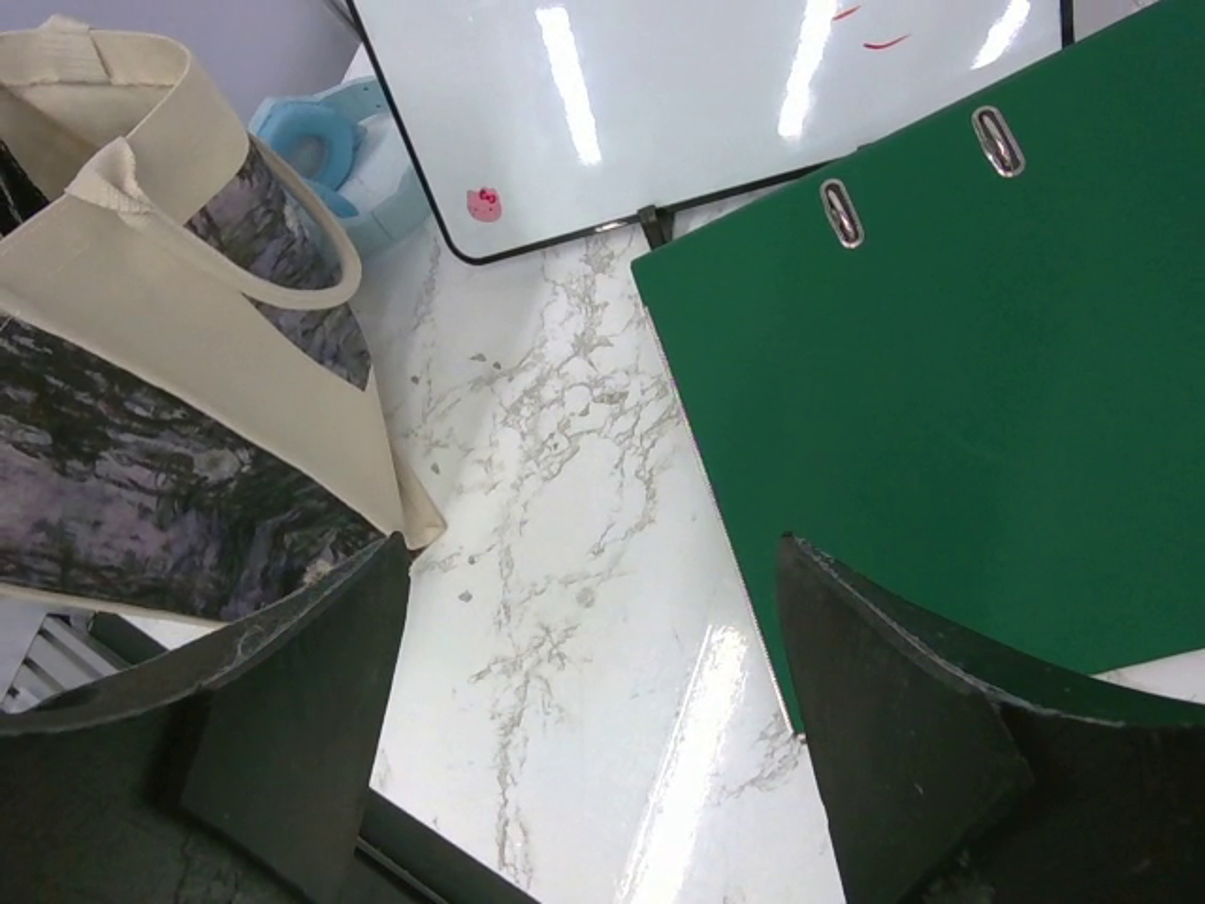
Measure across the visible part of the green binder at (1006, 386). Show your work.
Actual size ≈ 27.8 cm
Endpoints: (915, 127), (1106, 668)
Apparent size = sqrt((1106 - 915)^2 + (668 - 127)^2) = 574 px
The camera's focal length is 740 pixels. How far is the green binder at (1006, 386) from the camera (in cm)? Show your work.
Depth = focal length * actual size / apparent size = 740 * 27.8 / 574 = 35.8 cm
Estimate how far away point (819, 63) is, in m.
0.427
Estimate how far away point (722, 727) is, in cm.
39.9
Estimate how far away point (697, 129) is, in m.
0.469
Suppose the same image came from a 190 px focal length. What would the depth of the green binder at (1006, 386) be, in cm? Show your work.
Depth = focal length * actual size / apparent size = 190 * 27.8 / 574 = 9.2 cm
